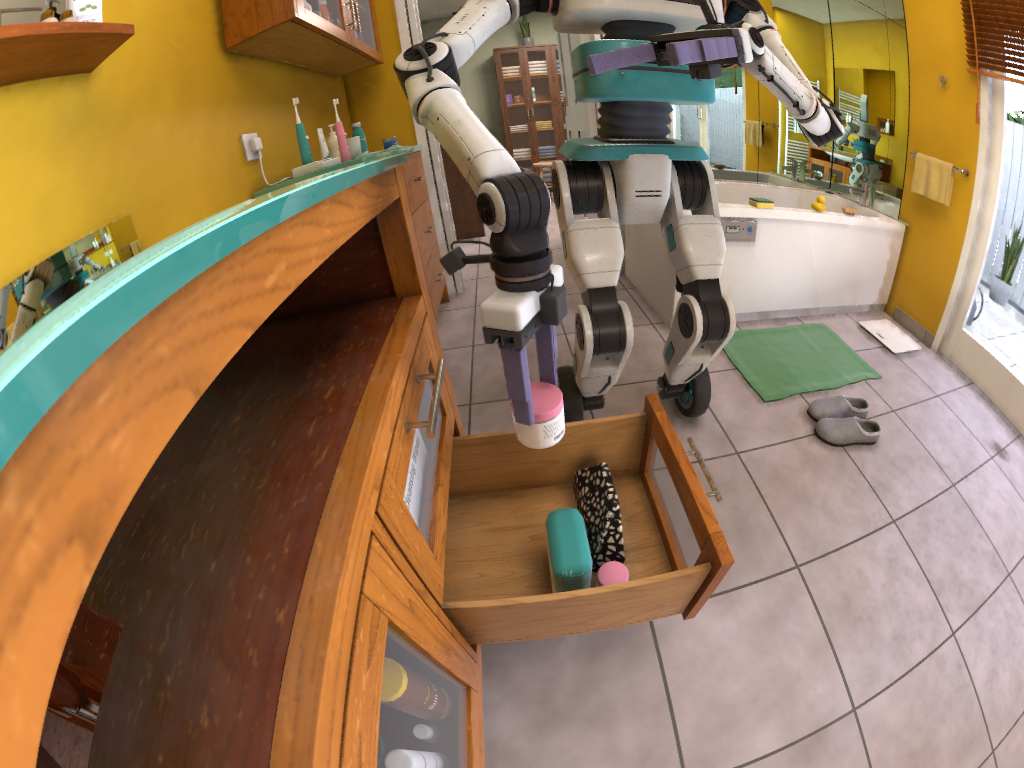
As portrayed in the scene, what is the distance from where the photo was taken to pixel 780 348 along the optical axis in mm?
1407

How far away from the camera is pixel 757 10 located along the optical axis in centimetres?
42.9

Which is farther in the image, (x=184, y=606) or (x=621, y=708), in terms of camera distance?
(x=621, y=708)

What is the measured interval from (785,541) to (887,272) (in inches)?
71.94

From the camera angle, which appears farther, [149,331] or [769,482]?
[769,482]

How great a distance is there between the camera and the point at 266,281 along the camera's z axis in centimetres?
17.6

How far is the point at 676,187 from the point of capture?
0.766m

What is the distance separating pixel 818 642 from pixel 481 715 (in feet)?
2.382

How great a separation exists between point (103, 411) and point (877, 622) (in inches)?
47.72

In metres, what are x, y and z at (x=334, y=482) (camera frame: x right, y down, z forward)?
(-0.136, 0.075, 0.276)

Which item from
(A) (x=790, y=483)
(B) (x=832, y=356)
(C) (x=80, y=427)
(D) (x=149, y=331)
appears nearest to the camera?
(C) (x=80, y=427)

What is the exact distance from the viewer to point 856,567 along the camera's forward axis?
64.9 centimetres

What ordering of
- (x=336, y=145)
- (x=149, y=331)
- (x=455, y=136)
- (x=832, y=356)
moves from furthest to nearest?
(x=832, y=356) → (x=336, y=145) → (x=455, y=136) → (x=149, y=331)

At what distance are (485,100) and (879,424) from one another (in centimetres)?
517.0

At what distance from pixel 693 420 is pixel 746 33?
108.1 cm

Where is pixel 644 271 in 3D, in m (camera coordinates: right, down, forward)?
(0.652, -0.554, 1.820)

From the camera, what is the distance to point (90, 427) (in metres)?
0.068

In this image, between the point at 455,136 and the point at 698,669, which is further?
the point at 698,669

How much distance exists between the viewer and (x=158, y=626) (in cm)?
16.5

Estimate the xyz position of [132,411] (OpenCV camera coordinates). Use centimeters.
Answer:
(-12.3, 0.9, 8.6)

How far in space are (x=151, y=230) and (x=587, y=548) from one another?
0.974 metres

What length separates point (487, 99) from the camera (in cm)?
412.2

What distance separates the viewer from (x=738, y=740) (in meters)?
0.443
